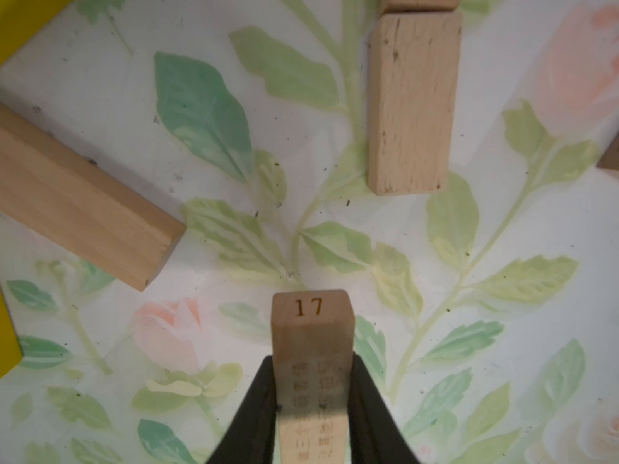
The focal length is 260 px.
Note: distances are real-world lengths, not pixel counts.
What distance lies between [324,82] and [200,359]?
14.4 cm

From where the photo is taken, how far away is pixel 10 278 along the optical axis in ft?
0.415

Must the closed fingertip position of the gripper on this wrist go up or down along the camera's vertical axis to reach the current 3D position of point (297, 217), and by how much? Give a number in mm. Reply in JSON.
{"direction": "up", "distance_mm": 54}

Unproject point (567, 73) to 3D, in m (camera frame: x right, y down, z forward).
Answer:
(0.110, -0.063, 0.107)

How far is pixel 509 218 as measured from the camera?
12.6 cm

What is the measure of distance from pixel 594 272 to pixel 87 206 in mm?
244

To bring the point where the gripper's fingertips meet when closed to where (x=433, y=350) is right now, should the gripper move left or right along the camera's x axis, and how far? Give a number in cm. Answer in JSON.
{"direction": "right", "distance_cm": 6.9}

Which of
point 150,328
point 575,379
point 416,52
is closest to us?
point 416,52

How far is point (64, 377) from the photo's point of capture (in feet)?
0.478

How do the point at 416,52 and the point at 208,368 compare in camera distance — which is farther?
the point at 208,368

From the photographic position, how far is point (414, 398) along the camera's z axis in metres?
0.160

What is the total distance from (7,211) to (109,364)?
0.085 m

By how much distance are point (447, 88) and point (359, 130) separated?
0.035 meters

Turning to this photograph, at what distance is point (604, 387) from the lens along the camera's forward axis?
164 millimetres

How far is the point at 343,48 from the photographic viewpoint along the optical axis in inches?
3.99

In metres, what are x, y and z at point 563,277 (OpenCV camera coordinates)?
(0.137, 0.023, 0.138)

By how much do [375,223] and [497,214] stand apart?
0.200 feet

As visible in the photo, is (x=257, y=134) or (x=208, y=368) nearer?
(x=257, y=134)

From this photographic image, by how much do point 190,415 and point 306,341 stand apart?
12.8 cm

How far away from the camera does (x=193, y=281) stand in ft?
0.427

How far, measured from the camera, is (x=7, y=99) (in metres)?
0.103

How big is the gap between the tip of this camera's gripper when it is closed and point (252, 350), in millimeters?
59

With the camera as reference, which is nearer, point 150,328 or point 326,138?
point 326,138

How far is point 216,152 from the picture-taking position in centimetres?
11.2

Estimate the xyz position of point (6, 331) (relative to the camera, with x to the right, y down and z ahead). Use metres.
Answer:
(-0.147, 0.046, 0.131)

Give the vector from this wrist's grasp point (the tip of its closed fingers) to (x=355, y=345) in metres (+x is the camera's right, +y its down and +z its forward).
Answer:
(0.024, 0.011, 0.049)

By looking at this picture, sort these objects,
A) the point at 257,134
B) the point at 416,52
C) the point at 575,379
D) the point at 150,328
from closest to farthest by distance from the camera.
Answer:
1. the point at 416,52
2. the point at 257,134
3. the point at 150,328
4. the point at 575,379
